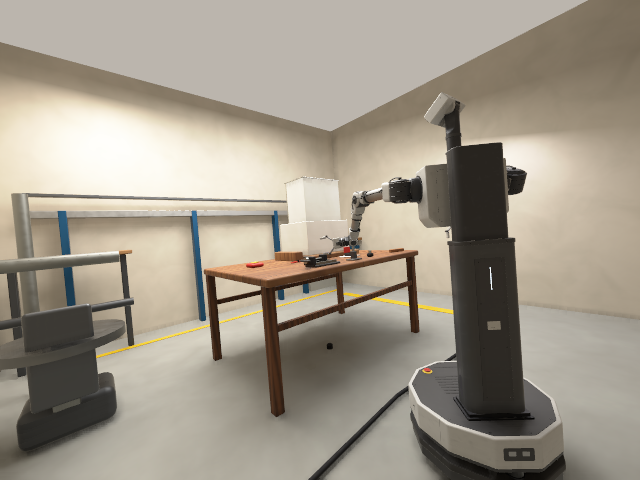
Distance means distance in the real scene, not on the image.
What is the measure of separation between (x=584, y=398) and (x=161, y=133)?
4.440 metres

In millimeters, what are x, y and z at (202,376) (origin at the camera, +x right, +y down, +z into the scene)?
(-884, 1027, 1960)

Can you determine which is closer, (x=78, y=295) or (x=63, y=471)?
(x=63, y=471)

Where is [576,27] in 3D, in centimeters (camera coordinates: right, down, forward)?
(248.7, -206.0, 252.6)

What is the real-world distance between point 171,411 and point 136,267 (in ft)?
6.689

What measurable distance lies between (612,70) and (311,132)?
148.27 inches

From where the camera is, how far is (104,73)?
2897mm

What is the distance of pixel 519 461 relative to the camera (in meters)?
0.884

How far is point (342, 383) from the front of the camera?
1.729 m

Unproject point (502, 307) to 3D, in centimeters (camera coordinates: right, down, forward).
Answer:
(68.0, 25.2, 97.1)

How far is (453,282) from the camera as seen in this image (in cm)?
104.4

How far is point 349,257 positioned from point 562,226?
235.4 centimetres

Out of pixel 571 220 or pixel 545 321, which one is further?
pixel 571 220

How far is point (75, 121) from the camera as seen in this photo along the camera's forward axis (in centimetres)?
273.0

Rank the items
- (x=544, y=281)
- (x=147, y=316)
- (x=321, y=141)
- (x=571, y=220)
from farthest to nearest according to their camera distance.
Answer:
(x=321, y=141), (x=147, y=316), (x=544, y=281), (x=571, y=220)

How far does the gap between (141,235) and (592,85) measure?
4.938m

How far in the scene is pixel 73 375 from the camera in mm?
1379

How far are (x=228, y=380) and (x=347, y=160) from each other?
4078 millimetres

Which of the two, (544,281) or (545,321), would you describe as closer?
(545,321)

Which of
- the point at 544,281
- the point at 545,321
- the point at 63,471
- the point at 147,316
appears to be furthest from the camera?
the point at 147,316

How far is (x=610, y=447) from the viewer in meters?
1.109

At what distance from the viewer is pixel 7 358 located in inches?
48.35

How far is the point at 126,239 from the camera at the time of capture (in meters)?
2.978
